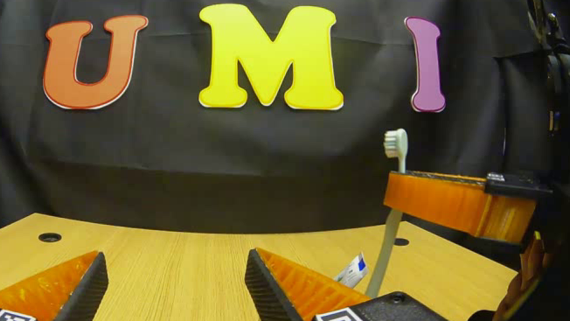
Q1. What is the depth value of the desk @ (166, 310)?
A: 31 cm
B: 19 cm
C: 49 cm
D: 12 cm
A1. A

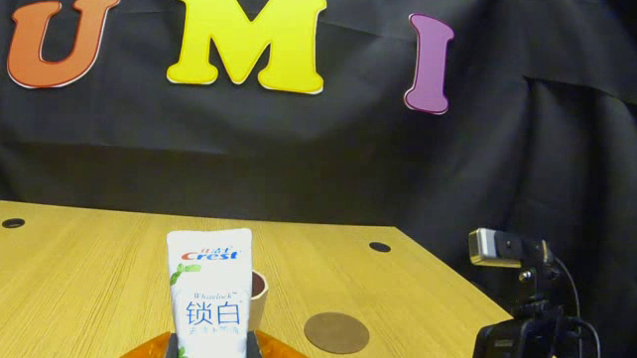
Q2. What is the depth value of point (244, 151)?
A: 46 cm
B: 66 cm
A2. B

